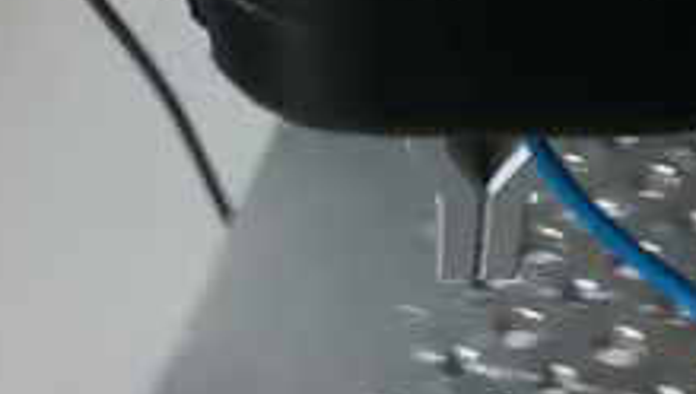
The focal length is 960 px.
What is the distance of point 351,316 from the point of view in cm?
20.8

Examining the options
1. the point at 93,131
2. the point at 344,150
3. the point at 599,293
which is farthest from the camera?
the point at 93,131

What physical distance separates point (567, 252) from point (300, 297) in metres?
0.059

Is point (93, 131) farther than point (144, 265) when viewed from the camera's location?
Yes

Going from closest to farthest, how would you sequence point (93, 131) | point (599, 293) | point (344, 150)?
point (599, 293) < point (344, 150) < point (93, 131)

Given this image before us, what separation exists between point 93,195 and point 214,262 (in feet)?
0.152

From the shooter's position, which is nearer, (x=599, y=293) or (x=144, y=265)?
(x=599, y=293)

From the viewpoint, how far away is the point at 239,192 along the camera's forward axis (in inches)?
9.37

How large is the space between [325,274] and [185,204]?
0.154 feet

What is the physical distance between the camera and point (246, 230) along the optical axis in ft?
0.746

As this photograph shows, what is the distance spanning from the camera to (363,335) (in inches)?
8.04

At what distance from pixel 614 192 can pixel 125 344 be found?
115mm

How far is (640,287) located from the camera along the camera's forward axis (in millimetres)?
194

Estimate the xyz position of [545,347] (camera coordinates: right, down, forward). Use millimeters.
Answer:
(40, 30, 192)

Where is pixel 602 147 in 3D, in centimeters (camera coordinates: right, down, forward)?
(5.7, -1.1, 21.4)

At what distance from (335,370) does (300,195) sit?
0.152 ft

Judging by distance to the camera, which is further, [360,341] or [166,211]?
[166,211]

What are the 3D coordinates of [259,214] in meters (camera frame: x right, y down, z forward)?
(-0.021, 0.004, 0.229)

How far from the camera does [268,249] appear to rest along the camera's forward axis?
0.222 meters

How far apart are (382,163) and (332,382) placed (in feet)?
0.181

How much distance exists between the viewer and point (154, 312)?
0.225 metres

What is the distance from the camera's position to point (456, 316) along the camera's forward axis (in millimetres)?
201

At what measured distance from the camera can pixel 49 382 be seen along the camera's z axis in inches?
8.78
